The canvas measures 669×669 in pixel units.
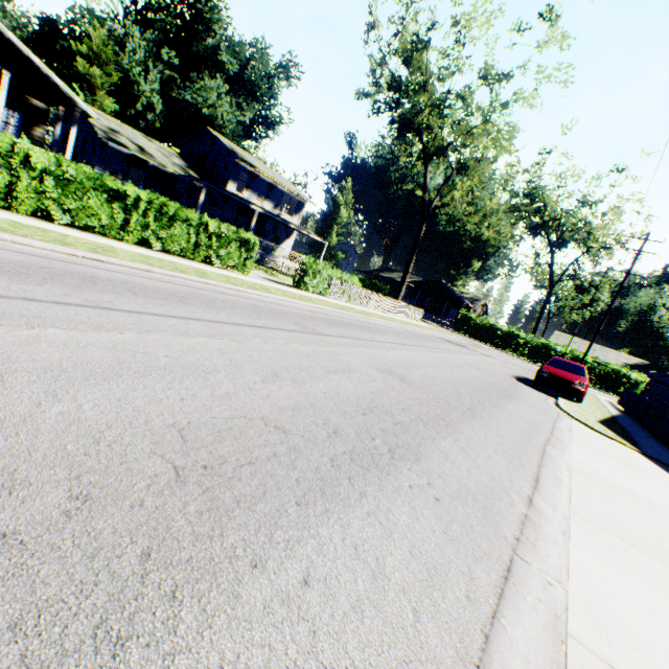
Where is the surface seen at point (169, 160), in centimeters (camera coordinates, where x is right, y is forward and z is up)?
(-1354, 2752, 1432)

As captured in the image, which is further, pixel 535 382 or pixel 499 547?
pixel 535 382

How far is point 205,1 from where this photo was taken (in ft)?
137

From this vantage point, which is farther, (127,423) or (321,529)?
(127,423)

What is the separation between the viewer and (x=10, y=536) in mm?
1433

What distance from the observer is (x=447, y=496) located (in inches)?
120

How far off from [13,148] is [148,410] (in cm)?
981

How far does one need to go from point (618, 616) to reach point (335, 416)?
2698 millimetres

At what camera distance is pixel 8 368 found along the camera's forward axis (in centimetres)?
253

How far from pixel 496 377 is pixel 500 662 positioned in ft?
41.7

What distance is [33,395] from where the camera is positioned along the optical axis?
2.34 meters

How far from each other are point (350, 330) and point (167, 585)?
964 cm

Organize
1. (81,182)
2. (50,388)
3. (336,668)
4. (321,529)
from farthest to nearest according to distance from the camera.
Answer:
(81,182)
(50,388)
(321,529)
(336,668)

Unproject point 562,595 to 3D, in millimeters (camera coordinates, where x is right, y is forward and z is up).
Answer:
(1587, 2324, -1812)

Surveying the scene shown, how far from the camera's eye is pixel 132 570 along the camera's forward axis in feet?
4.86

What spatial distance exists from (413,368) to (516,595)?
650 centimetres

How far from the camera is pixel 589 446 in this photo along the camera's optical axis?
718 centimetres

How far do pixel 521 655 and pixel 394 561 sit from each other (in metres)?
0.74

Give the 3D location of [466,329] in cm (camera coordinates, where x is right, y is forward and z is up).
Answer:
(1778, 4497, 63)

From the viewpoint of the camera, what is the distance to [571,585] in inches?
96.8

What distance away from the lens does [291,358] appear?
550cm

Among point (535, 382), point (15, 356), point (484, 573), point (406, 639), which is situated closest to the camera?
point (406, 639)

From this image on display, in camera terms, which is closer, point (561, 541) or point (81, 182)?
point (561, 541)
